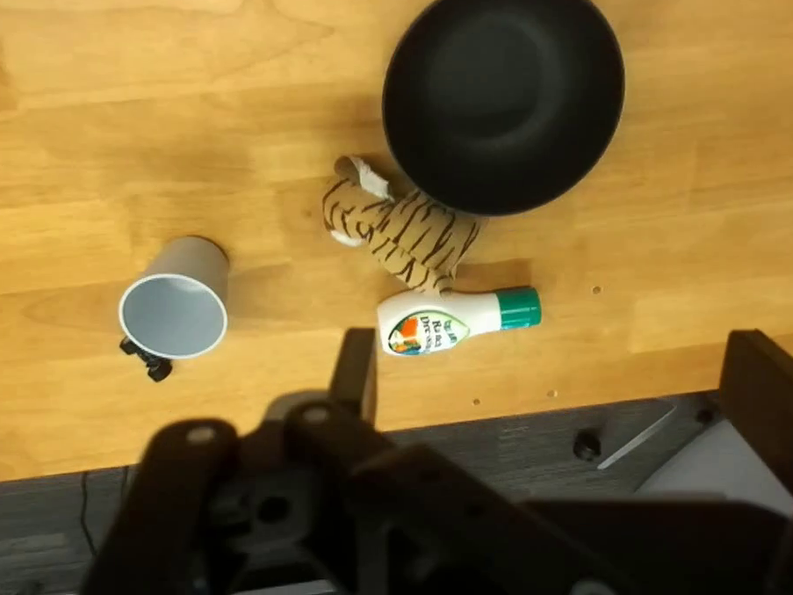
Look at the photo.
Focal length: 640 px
Query: In the camera's view, should the gripper head right or left to get from the white bottle @ (426, 321) to the white cup?
Result: left
Query: Hit the white cup sideways toward the nearest side edge of the frame. Which way is that, right or left?
Result: left
Query: In a horizontally flipped print of this photo, which half, right or left, should you tell a friend to check for the green cap @ (519, 303)?
Result: left
